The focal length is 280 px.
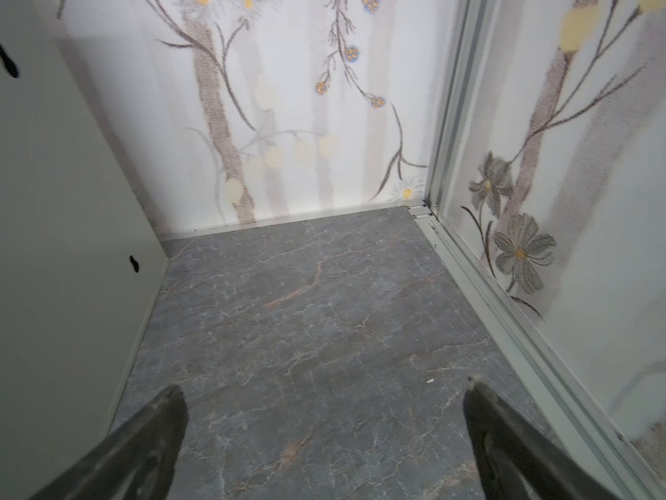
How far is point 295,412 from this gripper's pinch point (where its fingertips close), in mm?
228

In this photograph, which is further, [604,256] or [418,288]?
[418,288]

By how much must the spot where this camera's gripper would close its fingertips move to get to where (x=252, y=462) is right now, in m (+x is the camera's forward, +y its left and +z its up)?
(0.169, 0.071, -0.136)

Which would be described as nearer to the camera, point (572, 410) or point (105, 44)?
point (572, 410)

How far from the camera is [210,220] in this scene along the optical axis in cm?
54.5

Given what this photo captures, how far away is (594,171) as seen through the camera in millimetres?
295

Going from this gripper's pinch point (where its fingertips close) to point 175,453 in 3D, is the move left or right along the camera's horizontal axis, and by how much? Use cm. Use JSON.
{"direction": "left", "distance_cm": 4.8}

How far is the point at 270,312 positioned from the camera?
382 millimetres

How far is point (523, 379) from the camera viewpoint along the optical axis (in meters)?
0.326

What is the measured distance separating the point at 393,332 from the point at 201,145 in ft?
1.343

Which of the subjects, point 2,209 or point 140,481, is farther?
point 2,209

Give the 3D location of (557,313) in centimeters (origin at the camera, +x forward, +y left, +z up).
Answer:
(36.8, -28.3, -7.4)

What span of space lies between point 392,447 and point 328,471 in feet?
0.203

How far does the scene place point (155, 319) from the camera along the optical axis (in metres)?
0.377

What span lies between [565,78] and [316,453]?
44.2 cm

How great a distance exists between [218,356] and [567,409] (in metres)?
0.385

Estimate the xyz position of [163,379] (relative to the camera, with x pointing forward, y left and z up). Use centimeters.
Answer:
(32.1, 19.4, -13.8)

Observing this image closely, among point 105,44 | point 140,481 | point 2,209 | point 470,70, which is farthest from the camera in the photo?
point 470,70

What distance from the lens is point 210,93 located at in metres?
0.423

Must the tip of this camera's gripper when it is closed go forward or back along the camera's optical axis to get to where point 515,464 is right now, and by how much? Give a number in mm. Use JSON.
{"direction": "back", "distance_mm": 24}

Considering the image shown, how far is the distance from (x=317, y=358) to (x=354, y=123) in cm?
36.7

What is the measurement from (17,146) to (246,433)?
12.07 inches

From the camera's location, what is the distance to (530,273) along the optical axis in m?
0.400

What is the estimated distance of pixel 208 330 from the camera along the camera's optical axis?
0.365 m

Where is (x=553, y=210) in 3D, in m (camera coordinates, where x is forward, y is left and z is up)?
(0.349, -0.266, 0.046)

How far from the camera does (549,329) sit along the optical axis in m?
0.385

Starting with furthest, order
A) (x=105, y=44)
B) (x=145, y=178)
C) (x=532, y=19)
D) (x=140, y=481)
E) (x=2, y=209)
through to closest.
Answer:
1. (x=145, y=178)
2. (x=105, y=44)
3. (x=532, y=19)
4. (x=2, y=209)
5. (x=140, y=481)
